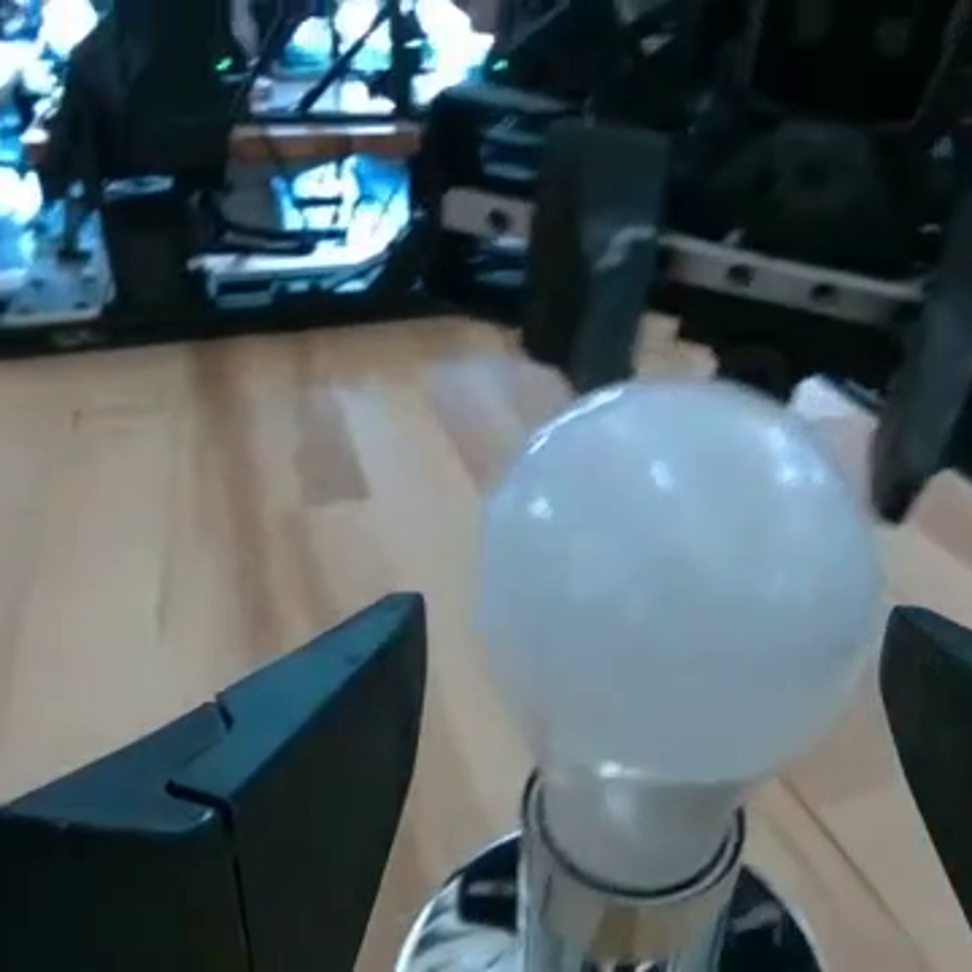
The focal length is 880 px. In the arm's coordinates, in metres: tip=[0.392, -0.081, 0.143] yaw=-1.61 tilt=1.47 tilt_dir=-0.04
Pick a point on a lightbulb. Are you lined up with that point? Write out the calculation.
Lightbulb: pixel (681, 595)
Spot straight below the gripper: (658, 647)
Error right in the image ≈ 0.001 m
Error up in the image ≈ -0.013 m (measured in the arm's xy plane; from this camera angle, the point appears above the landing spot)
Image right, in the arm's axes = (cos(yaw), sin(yaw)) = (cos(-1.61), sin(-1.61)) = (-0.039, -0.999)
Image up, in the arm's axes = (-sin(yaw), cos(yaw)) = (0.999, -0.039)
Move = error right * image right + error up * image up = 0.001 * (-0.039, -0.999) + (-0.013) * (0.999, -0.039) = (-0.013, 0.000) m
Goal = tip + move = (0.392, -0.081) + (-0.013, 0.000) = (0.379, -0.081) m
Distance to move = sqrt((-0.013)^2 + 0.000^2) = 0.013 m
Lined up (within 0.02 m)? 0.013 < 0.02, so yes
